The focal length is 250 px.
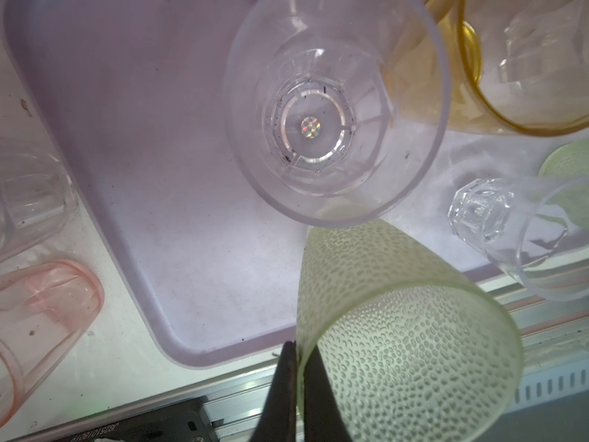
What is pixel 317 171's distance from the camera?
0.595ft

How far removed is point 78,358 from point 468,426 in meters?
0.283

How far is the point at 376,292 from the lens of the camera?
77 millimetres

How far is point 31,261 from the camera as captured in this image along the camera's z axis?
0.641ft

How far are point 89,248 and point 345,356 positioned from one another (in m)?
0.201

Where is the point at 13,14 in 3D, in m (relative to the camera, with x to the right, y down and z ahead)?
(-0.169, -0.116, 0.150)

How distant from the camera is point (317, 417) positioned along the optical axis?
0.061 metres

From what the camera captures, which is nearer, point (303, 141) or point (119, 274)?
point (303, 141)

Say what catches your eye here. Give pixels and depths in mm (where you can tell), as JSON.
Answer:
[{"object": "smooth pink tumbler", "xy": [19, 306], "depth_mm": 143}, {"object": "tray", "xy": [126, 199], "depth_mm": 182}, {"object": "pale green dimpled tumbler", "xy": [401, 325]}]

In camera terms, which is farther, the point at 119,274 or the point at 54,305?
the point at 119,274

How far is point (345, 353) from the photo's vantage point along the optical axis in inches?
4.96

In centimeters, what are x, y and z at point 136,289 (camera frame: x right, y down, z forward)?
(-12.2, 4.9, 19.3)

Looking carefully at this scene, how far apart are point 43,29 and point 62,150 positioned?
6.8cm

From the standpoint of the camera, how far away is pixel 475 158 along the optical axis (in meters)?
0.186

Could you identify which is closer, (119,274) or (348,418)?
(348,418)

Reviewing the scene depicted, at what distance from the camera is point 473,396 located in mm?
97

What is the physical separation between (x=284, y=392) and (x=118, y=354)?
0.220m

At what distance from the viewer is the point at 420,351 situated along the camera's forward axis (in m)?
0.118
